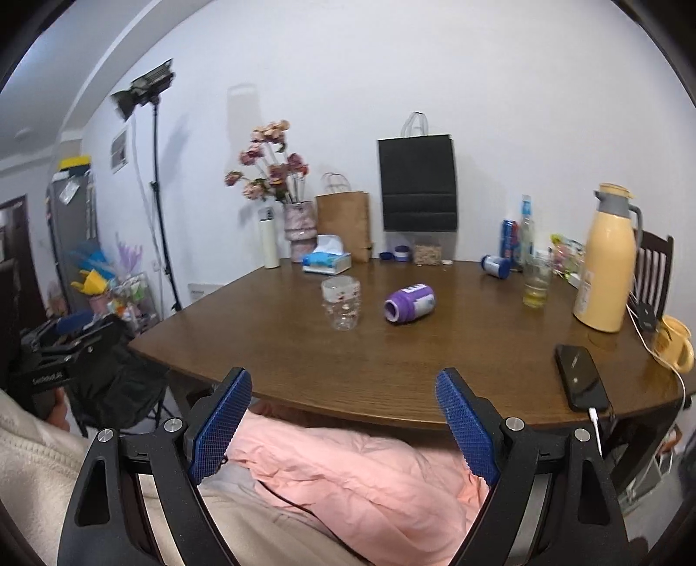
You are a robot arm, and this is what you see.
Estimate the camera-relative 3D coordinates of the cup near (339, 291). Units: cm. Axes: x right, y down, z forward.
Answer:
(-0.8, -0.6, 46.7)
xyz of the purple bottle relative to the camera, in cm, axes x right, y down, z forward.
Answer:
(13.1, 1.1, 48.9)
